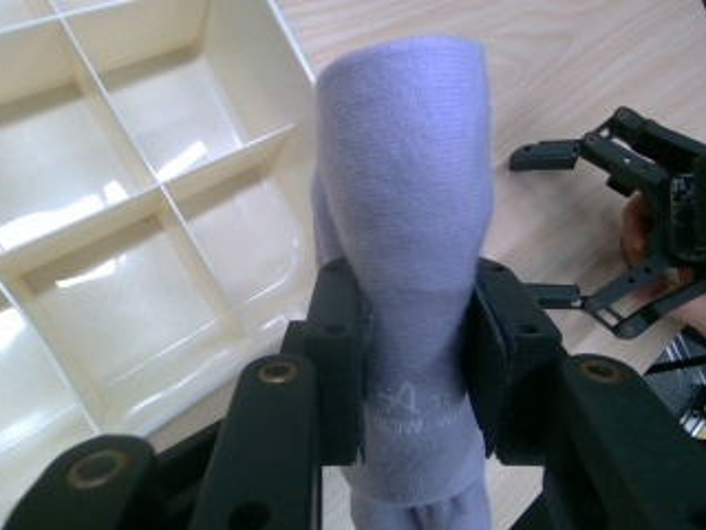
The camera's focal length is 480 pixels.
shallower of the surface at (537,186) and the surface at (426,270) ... surface at (426,270)
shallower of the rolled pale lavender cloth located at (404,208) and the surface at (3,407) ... rolled pale lavender cloth located at (404,208)
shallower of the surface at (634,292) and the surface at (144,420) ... surface at (144,420)
